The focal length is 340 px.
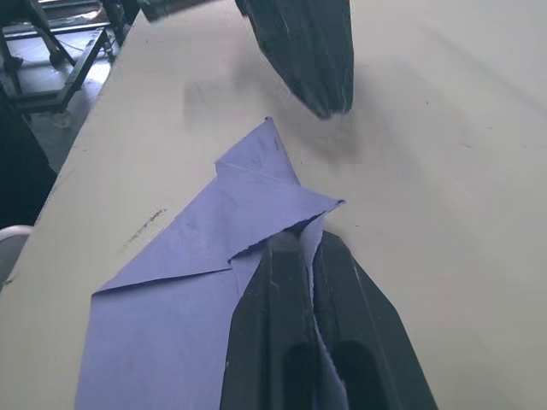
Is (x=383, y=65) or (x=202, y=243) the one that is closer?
(x=202, y=243)

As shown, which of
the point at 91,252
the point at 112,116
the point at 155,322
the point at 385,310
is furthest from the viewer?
the point at 112,116

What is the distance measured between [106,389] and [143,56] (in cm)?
20.1

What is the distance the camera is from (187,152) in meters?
0.148

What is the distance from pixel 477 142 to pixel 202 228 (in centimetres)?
11.7

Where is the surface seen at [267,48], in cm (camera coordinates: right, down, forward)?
(-0.3, -5.8, 12.5)

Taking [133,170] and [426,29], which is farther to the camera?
[426,29]

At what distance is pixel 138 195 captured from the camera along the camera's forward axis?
0.434 ft

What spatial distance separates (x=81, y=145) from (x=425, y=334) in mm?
161

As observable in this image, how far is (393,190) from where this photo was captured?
0.407 feet

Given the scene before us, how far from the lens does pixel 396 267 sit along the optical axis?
0.103 metres

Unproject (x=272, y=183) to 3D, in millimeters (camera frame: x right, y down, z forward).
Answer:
(-1, -7, 126)

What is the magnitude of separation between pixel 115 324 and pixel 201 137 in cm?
8.9

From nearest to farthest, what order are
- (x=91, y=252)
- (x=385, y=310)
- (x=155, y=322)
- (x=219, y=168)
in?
(x=385, y=310) < (x=155, y=322) < (x=91, y=252) < (x=219, y=168)

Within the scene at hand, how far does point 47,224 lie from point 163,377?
0.079 metres

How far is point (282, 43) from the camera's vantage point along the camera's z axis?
0.391 ft

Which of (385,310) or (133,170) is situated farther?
(133,170)

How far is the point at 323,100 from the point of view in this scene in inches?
4.56

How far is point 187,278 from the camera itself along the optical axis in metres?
0.103

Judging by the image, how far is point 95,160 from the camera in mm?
149

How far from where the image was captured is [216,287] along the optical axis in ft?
0.326

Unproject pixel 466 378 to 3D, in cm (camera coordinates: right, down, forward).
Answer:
(4.7, 4.3, 8.1)

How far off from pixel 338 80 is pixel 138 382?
0.108m
